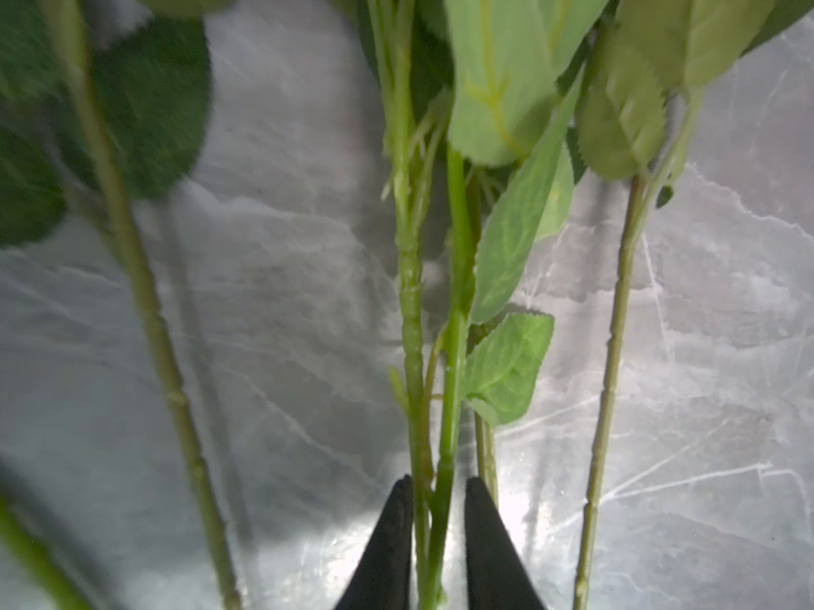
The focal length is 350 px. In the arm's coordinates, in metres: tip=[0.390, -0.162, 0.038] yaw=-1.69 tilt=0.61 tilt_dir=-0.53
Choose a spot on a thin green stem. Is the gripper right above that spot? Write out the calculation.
Thin green stem: pixel (71, 42)
Where the gripper would land: (438, 502)
Offset right in the image ≈ -0.091 m
Offset up in the image ≈ 0.110 m
Image right, in the arm's axes = (cos(yaw), sin(yaw)) = (cos(-1.69), sin(-1.69)) = (-0.119, -0.993)
Image up, in the arm's axes = (-sin(yaw), cos(yaw)) = (0.993, -0.119)
Move = offset right · image right + offset up · image up = -0.091 · (-0.119, -0.993) + 0.110 · (0.993, -0.119) = (0.120, 0.077) m
New position = tip + move = (0.390, -0.162) + (0.120, 0.077) = (0.510, -0.085) m
Length of the move = √(0.120² + 0.077²) = 0.143 m
Lined up (within 0.02 m)? 0.143 ≥ 0.02, so no
